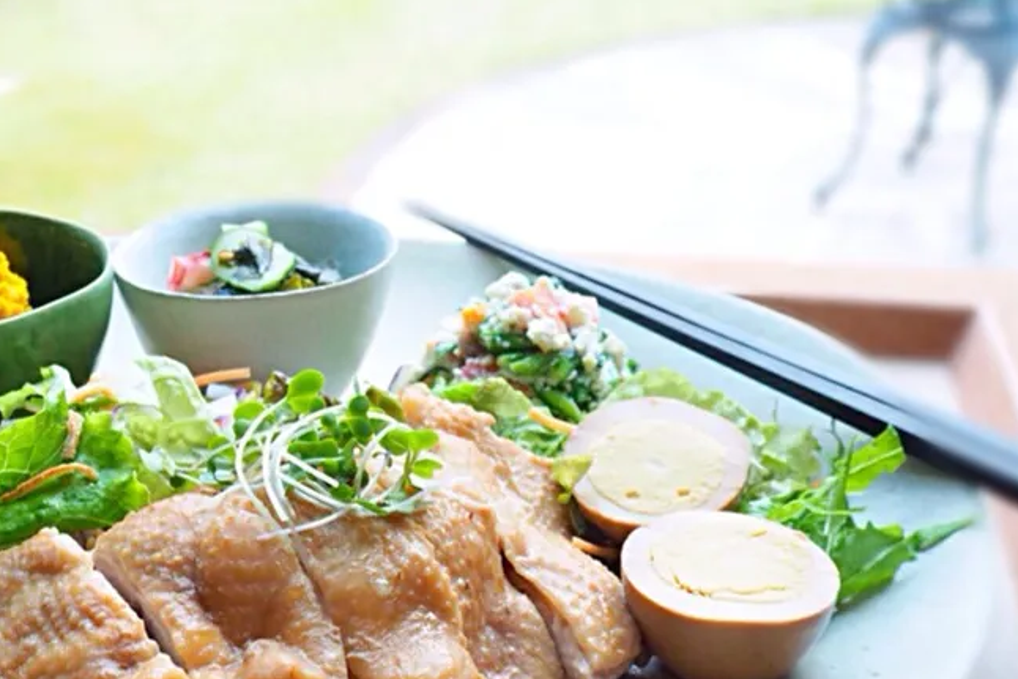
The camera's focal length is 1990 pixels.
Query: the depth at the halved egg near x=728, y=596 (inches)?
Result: 17.3 inches
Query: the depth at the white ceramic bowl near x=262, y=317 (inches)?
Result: 21.5 inches
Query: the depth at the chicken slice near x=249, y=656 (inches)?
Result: 16.3 inches
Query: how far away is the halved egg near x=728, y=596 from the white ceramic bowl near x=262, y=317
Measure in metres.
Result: 0.167 metres
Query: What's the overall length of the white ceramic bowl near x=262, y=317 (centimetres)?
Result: 7.4 centimetres
